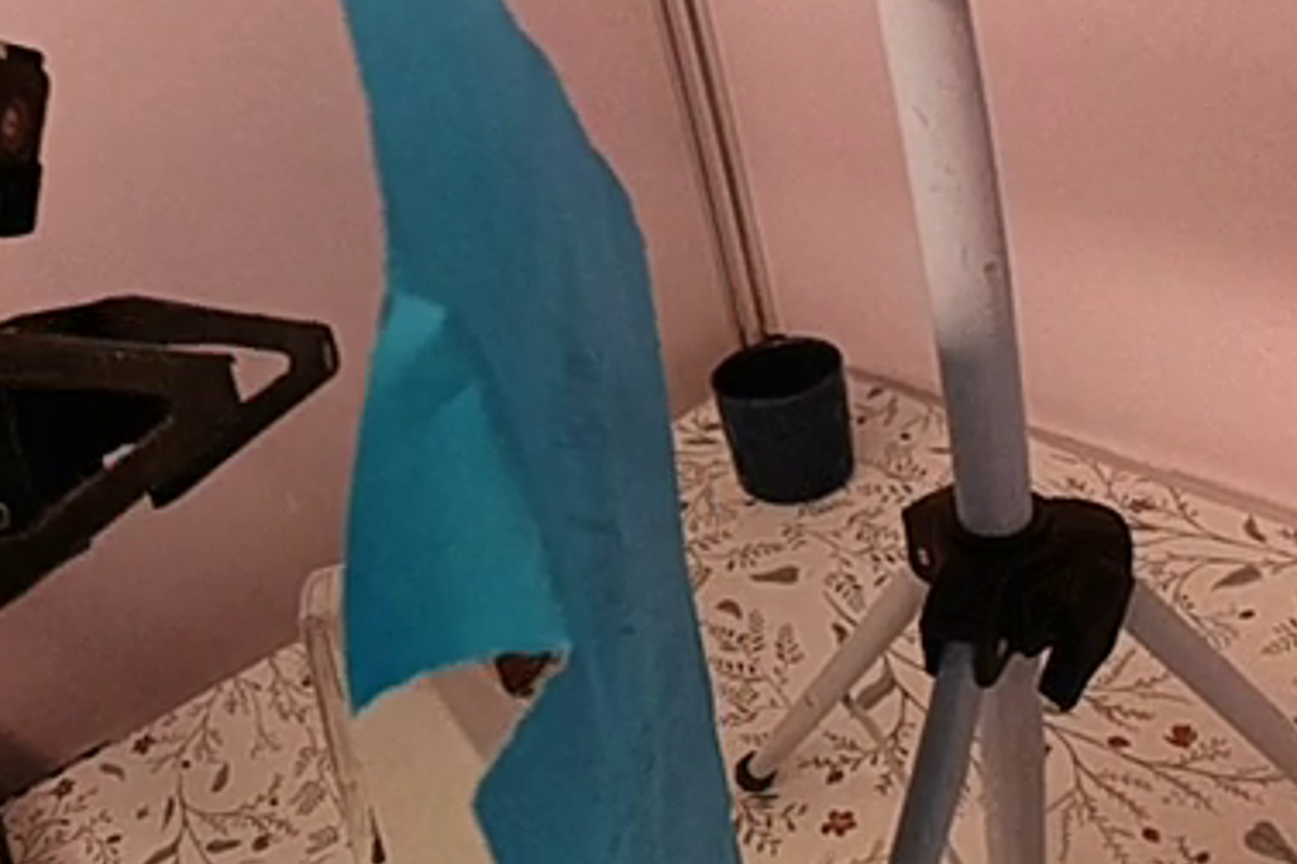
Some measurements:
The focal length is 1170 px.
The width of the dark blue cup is 8.2 centimetres.
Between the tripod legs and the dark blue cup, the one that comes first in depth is the tripod legs.
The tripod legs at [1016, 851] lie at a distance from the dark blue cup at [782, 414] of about 44.9 centimetres.
